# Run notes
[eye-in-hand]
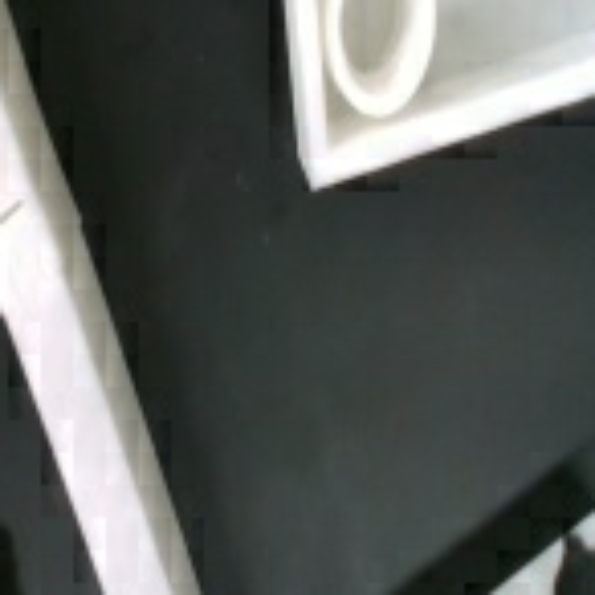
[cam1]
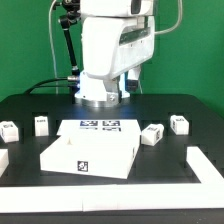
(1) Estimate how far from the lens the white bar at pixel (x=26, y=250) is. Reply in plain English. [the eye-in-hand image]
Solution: The white bar at pixel (x=26, y=250) has a depth from the camera of 7.6 inches.
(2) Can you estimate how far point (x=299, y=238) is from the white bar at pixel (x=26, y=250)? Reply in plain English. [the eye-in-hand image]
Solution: The white bar at pixel (x=26, y=250) and point (x=299, y=238) are 3.7 inches apart.
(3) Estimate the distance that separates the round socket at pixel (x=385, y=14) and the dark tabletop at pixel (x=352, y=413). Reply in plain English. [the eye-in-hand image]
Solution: The distance of the round socket at pixel (x=385, y=14) from the dark tabletop at pixel (x=352, y=413) is about 3.3 inches.
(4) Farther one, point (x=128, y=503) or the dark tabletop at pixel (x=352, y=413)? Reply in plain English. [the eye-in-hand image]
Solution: Out of point (x=128, y=503) and the dark tabletop at pixel (x=352, y=413), the one further from the camera is the dark tabletop at pixel (x=352, y=413).
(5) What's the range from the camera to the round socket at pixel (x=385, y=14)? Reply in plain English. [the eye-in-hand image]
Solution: The depth of the round socket at pixel (x=385, y=14) is 8.5 inches.
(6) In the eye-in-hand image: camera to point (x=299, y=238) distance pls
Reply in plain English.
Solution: Point (x=299, y=238) sits 9.2 inches from the camera.
